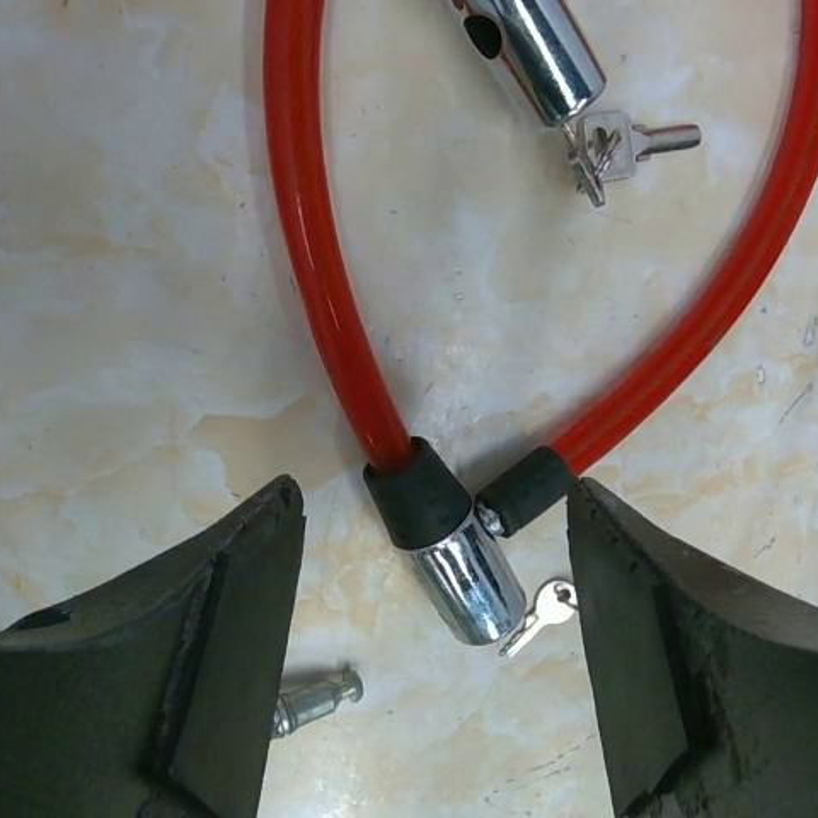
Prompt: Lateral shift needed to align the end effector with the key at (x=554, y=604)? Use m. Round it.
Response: right 0.04 m

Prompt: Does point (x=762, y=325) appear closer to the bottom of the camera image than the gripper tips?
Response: no

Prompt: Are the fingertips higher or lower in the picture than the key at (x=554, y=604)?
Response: higher

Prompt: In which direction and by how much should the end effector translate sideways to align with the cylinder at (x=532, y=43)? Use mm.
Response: right 20 mm

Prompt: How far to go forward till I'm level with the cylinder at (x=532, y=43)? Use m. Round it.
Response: 0.07 m

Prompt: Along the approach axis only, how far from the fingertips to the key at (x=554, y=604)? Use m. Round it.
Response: 0.01 m

